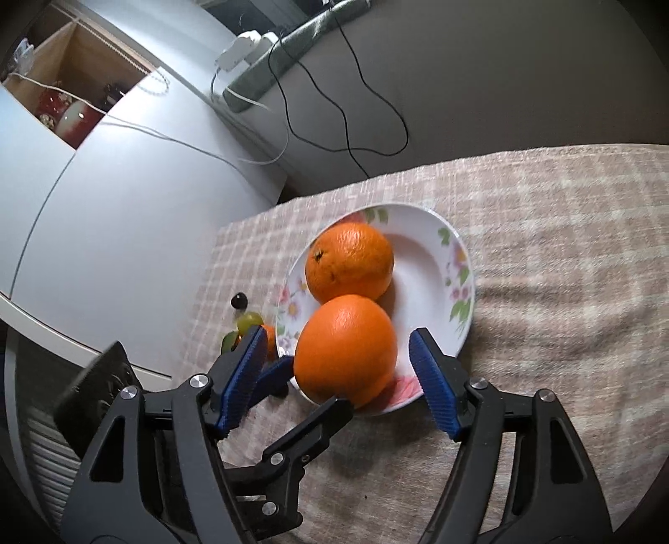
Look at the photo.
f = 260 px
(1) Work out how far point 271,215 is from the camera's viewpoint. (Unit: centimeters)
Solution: 40.5
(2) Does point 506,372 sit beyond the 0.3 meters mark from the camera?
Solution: No
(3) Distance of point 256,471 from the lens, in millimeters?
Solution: 86
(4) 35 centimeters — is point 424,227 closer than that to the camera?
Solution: Yes
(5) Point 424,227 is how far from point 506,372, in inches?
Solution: 5.0
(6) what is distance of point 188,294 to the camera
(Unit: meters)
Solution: 0.483
